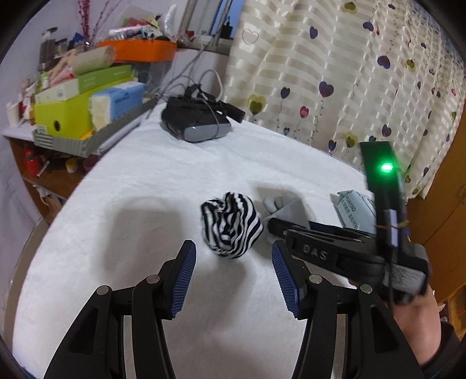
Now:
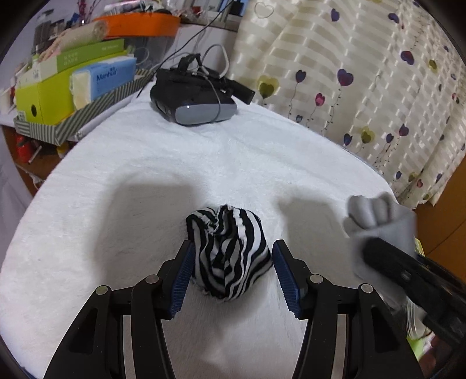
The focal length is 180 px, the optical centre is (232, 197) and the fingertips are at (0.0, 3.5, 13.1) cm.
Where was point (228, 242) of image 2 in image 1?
[232, 215]
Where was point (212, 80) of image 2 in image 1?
[211, 104]
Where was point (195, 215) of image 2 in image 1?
[208, 203]
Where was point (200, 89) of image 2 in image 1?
[202, 113]
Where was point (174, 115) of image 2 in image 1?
[183, 134]
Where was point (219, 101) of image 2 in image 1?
[217, 121]
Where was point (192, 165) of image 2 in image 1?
[201, 171]
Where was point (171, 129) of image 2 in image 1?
[181, 145]
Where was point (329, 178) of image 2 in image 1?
[311, 179]
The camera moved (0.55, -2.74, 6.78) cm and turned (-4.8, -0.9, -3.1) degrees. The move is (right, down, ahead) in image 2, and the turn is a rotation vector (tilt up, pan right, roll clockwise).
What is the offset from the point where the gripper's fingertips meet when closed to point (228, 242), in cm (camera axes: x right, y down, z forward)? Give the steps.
Same point in image 1: (232, 215)
Lens distortion: small
Without the rotation = (232, 215) rotated by (4.8, 0.9, 3.1) degrees = (234, 200)
Disparity in y = 200 - 242 = -42 px
Pixels from centre = 200 - 197 = 3 px
Depth = (focal length · move down - pixels from centre · move ahead) / disparity = (180 · (-2.74) - 3 · 6.78) / (-42) = (-493.2 - 20.34) / (-42) = -513.54 / (-42) = 12.2 cm
Right of the camera = (x - centre x) · depth / focal length = (228 - 232) · 12.2 / 180 = -0.3 cm
Down from the camera = (y - centre y) · depth / focal length = (242 - 197) · 12.2 / 180 = 3.0 cm
Offset = (right, down, depth) - fingertips = (-0.3, 3.0, 12.2) - (0.0, 3.5, 13.1) = (-0.3, -0.5, -0.9) cm
Between the fingers? yes
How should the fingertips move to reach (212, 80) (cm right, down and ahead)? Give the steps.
Same point in image 1: (211, 104)
Lens distortion: too large to triangulate
Depth by eye ≈ 24.6 cm
Right of the camera ≈ -3.3 cm
Down from the camera ≈ -19.0 cm
Offset = (right, down, depth) - fingertips = (-3.3, -19.0, 24.6) - (0.0, 3.5, 13.1) = (-3.3, -22.5, 11.5) cm
Between the fingers? no
